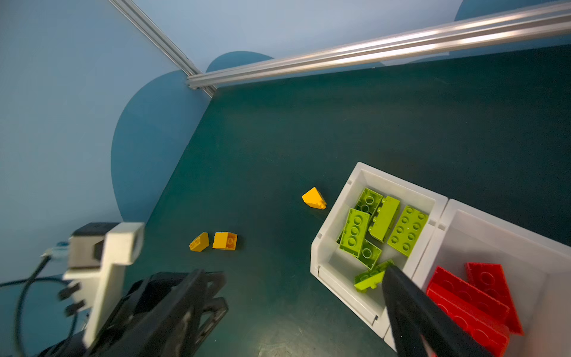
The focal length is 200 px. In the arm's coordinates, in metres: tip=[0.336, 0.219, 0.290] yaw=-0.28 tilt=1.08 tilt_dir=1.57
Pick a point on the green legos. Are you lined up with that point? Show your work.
Green legos: at (382, 222)
Spot straight below the gripper: (364, 287)
Offset right in the image ≈ 0.044 m
Offset up in the image ≈ 0.080 m
Image right, in the arm's axes = (cos(yaw), sin(yaw)) = (cos(-0.28), sin(-0.28)) = (0.961, -0.276)
Image up, in the arm's axes = (-sin(yaw), cos(yaw)) = (0.276, 0.961)
Move = offset right × image right + offset up × image up = 0.044 × (0.961, -0.276) + 0.080 × (0.276, 0.961) = (0.064, 0.065) m
New position = tip + move = (0.336, 0.219) + (0.064, 0.065) = (0.400, 0.284) m
Length of the move = √(0.064² + 0.065²) = 0.091 m
Lined up (within 0.02 m)? 0.091 ≥ 0.02, so no
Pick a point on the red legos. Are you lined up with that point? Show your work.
Red legos: at (472, 293)
Spot straight below the gripper: (364, 287)
Offset right in the image ≈ 0.116 m
Offset up in the image ≈ -0.007 m
Image right, in the arm's axes = (cos(yaw), sin(yaw)) = (cos(-0.28), sin(-0.28)) = (0.961, -0.276)
Image up, in the arm's axes = (-sin(yaw), cos(yaw)) = (0.276, 0.961)
Move = offset right × image right + offset up × image up = 0.116 × (0.961, -0.276) + (-0.007) × (0.276, 0.961) = (0.110, -0.039) m
New position = tip + move = (0.336, 0.219) + (0.110, -0.039) = (0.446, 0.180) m
Length of the move = √(0.110² + (-0.039)²) = 0.117 m
Lined up (within 0.02 m)? 0.117 ≥ 0.02, so no
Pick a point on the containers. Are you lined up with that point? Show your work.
Containers: at (343, 291)
Spot straight below the gripper: (364, 287)
Offset right in the image ≈ -0.029 m
Offset up in the image ≈ -0.003 m
Image right, in the arm's axes = (cos(yaw), sin(yaw)) = (cos(-0.28), sin(-0.28)) = (0.961, -0.276)
Image up, in the arm's axes = (-sin(yaw), cos(yaw)) = (0.276, 0.961)
Move = offset right × image right + offset up × image up = -0.029 × (0.961, -0.276) + (-0.003) × (0.276, 0.961) = (-0.029, 0.005) m
New position = tip + move = (0.336, 0.219) + (-0.029, 0.005) = (0.307, 0.224) m
Length of the move = √((-0.029)² + 0.005²) = 0.029 m
Lined up (within 0.02 m)? 0.029 ≥ 0.02, so no
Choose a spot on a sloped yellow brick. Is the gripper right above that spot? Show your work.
Sloped yellow brick: at (314, 198)
Spot straight below the gripper: (364, 287)
Offset right in the image ≈ -0.063 m
Offset up in the image ≈ 0.138 m
Image right, in the arm's axes = (cos(yaw), sin(yaw)) = (cos(-0.28), sin(-0.28)) = (0.961, -0.276)
Image up, in the arm's axes = (-sin(yaw), cos(yaw)) = (0.276, 0.961)
Move = offset right × image right + offset up × image up = -0.063 × (0.961, -0.276) + 0.138 × (0.276, 0.961) = (-0.022, 0.150) m
New position = tip + move = (0.336, 0.219) + (-0.022, 0.150) = (0.314, 0.369) m
Length of the move = √((-0.022)² + 0.150²) = 0.152 m
Lined up (within 0.02 m)? 0.152 ≥ 0.02, so no
